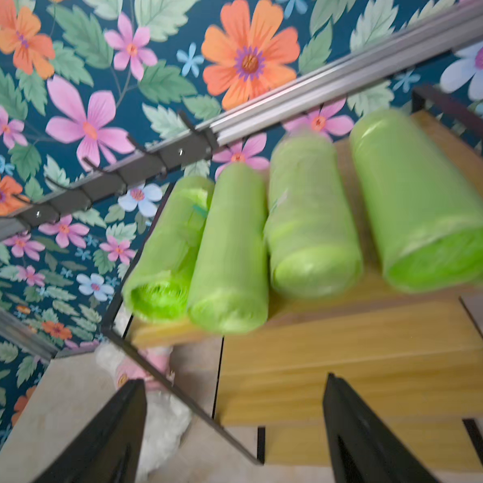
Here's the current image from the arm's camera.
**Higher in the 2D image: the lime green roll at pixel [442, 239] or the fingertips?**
the lime green roll at pixel [442, 239]

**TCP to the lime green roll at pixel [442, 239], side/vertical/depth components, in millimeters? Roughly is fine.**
right 95 mm / up 30 mm / forward 53 mm

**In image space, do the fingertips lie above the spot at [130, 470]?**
yes

